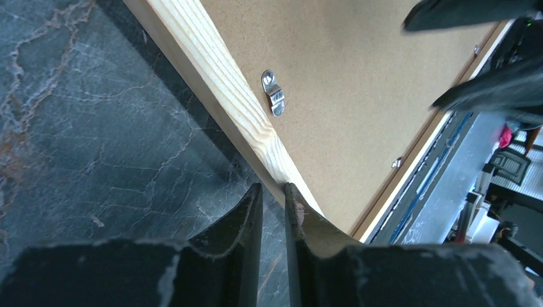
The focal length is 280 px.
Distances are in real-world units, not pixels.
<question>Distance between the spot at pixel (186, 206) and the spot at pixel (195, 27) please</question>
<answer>8.2 cm</answer>
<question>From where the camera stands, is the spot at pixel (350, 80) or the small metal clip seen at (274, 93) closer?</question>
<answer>The small metal clip seen at (274, 93)</answer>
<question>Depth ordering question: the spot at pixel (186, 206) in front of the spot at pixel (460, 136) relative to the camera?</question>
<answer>Yes</answer>
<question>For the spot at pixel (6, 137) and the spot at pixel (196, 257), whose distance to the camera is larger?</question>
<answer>The spot at pixel (6, 137)</answer>
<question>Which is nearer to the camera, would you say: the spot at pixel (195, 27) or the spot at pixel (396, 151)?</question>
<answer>The spot at pixel (195, 27)</answer>
